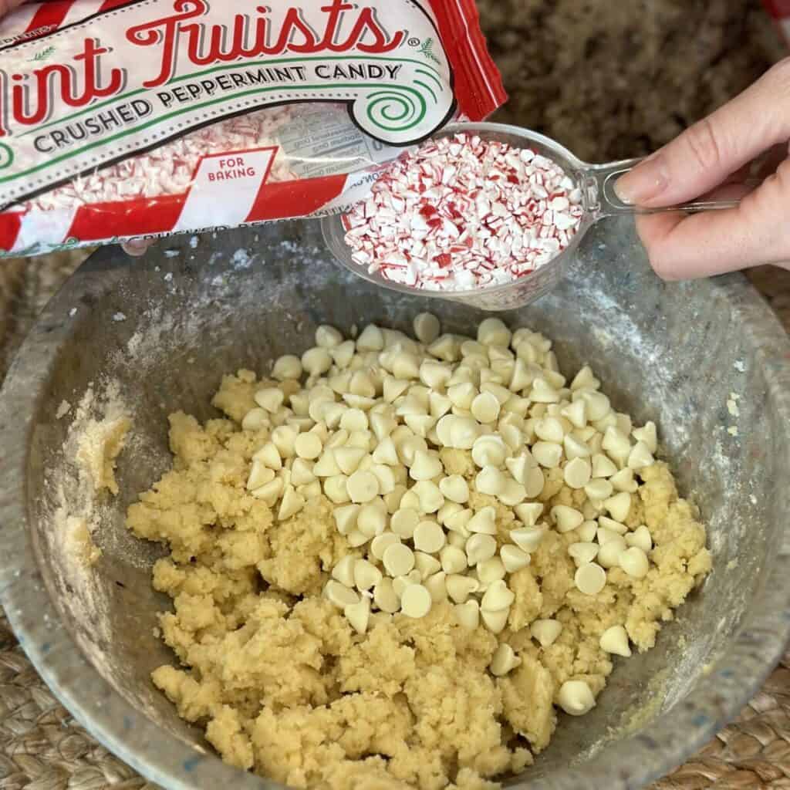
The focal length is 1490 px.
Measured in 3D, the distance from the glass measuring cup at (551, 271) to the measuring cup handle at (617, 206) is 2.8 cm.
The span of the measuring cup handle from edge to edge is 1.7 cm.
